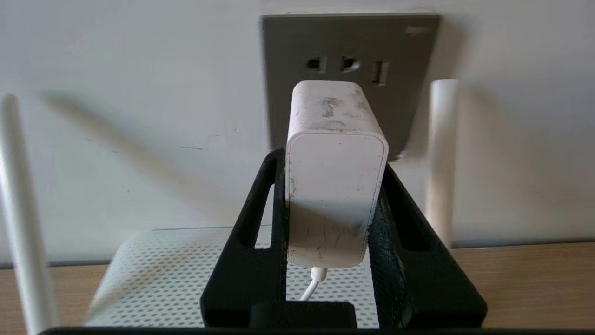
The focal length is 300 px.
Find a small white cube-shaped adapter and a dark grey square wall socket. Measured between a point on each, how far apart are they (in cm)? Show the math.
Small white cube-shaped adapter: pixel (335, 185), depth ~ 9.6 cm
Dark grey square wall socket: pixel (349, 44), depth ~ 15.4 cm
Gap across the image ~ 7.1 cm
Depth gap = 15.4 - 9.6 = 5.8 cm
Straight-line distance = sqrt(gap across the image**2 + depth gap**2) = sqrt(7.1**2 + 5.8**2) = 9.2 cm
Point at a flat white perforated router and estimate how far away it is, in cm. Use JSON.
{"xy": [153, 274], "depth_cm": 22.7}
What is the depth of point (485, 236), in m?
0.287
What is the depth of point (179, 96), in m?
0.178
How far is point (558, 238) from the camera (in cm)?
28.9
